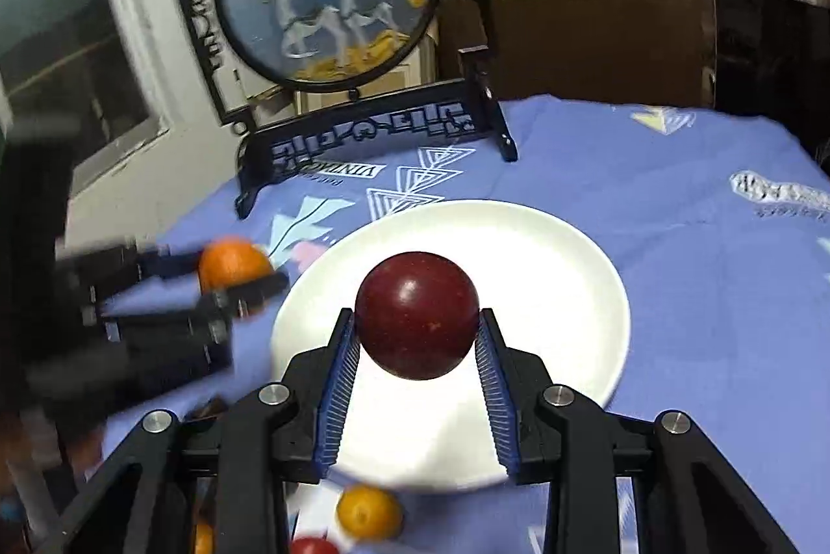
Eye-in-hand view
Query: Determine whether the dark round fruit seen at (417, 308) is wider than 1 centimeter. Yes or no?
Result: yes
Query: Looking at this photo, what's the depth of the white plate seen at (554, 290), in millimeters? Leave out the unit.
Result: 295
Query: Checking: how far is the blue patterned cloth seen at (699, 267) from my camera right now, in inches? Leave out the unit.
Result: 11
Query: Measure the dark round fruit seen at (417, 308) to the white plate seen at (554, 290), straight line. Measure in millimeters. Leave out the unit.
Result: 218
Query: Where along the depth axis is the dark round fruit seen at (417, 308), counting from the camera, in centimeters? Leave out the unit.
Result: 11
